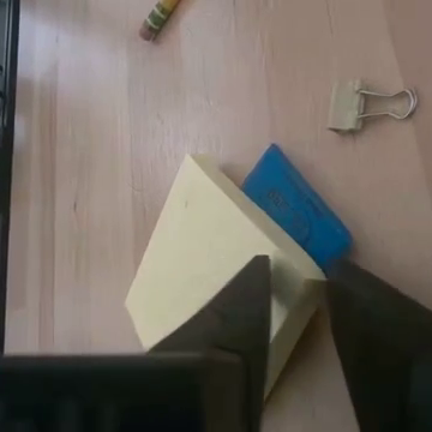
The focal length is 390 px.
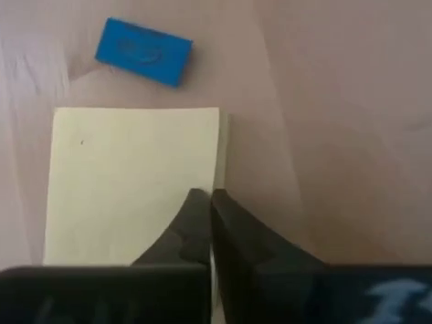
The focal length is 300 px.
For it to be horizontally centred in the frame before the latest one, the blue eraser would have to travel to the left.
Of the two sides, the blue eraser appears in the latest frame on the left.
